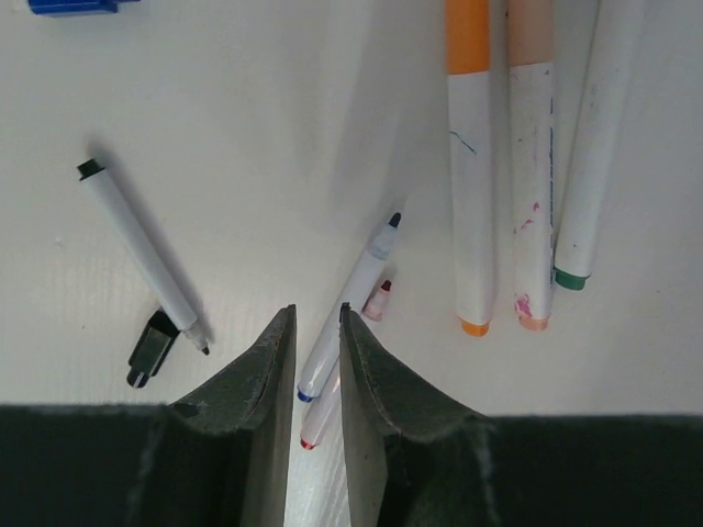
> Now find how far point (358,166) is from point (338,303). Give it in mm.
53 mm
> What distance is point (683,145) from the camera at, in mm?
160 mm
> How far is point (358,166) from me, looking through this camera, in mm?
164 mm
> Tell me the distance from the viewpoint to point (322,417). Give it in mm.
206 mm
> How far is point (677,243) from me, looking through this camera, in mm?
173 mm
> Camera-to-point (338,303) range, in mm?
183 mm
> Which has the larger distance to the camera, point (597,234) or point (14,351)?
point (14,351)
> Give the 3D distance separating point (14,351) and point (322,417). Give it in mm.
139 mm
